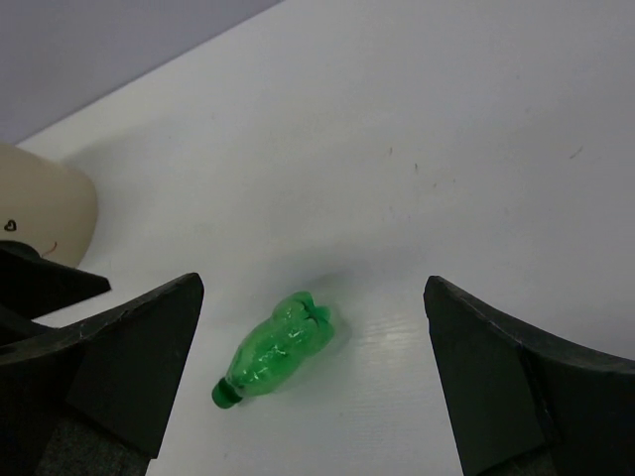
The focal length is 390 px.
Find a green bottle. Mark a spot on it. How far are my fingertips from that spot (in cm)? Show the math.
Where the fingertips would meet: at (311, 285), depth ≈ 14.9 cm
Green bottle: at (299, 329), depth ≈ 36.7 cm
Ahead = object depth - fingertip depth = 36.7 - 14.9 = 21.8 cm
Right of the fingertips ≈ -2.0 cm
Down from the fingertips ≈ 7.0 cm
Straight-line distance = sqrt(ahead^2 + right^2 + down^2) = sqrt(21.8^2 + (-2.0)^2 + 7.0^2) = 23.0 cm
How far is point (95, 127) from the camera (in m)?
0.655
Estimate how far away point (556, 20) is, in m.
0.392
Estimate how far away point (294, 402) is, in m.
0.405
